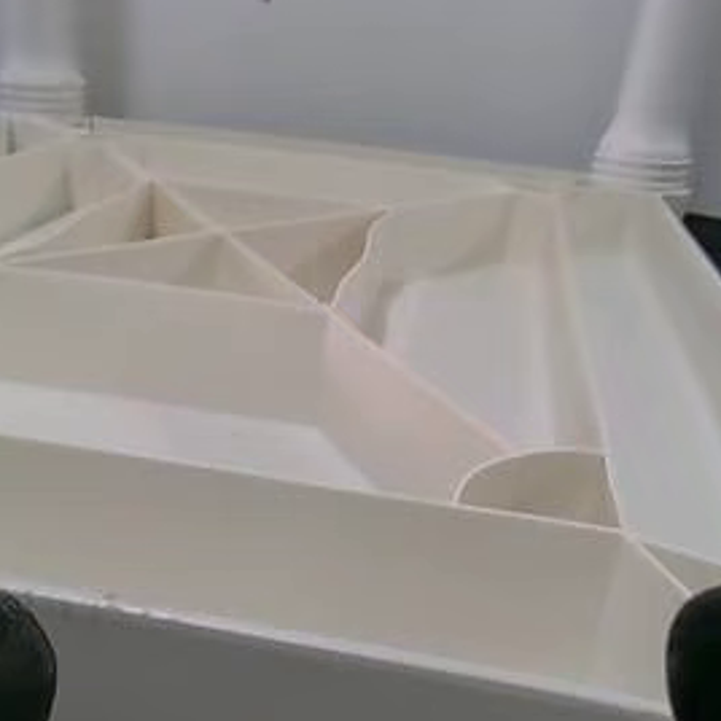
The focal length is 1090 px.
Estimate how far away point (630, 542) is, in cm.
16.9
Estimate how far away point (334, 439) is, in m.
0.291
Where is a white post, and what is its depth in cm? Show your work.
Pixel: (39, 65)
Endpoints: (6, 9), (73, 9)
Size in the image = 73 - 6 = 67 px
Actual size ≈ 3.5 cm
Depth = focal length * actual size / size in the image = 1090 * 3.5 / 67 = 56.9 cm
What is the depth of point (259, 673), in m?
0.154
